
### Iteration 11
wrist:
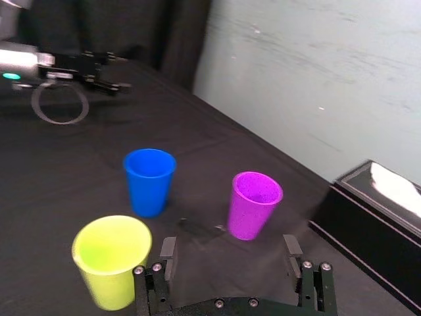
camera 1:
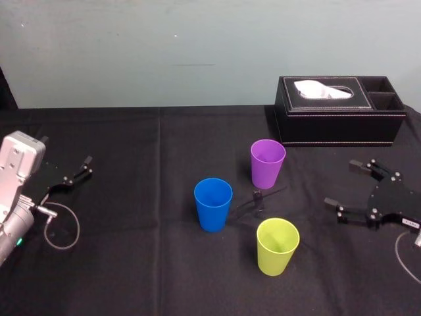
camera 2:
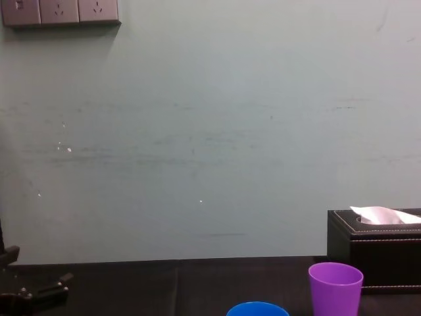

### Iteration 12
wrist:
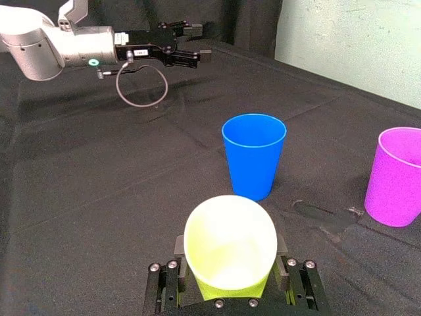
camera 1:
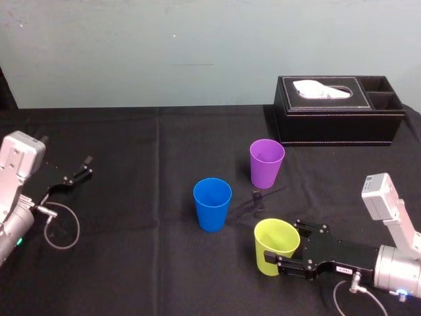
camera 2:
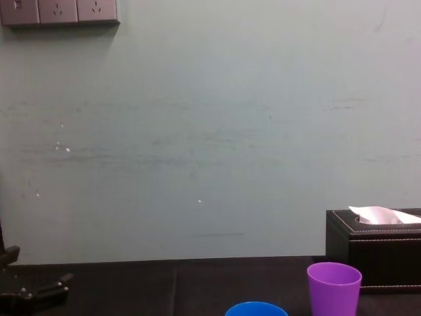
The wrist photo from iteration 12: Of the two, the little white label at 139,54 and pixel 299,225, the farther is the little white label at 139,54.
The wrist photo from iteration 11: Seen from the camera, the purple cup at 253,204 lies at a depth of 0.314 m.
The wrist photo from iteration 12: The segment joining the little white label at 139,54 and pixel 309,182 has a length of 0.320 m.
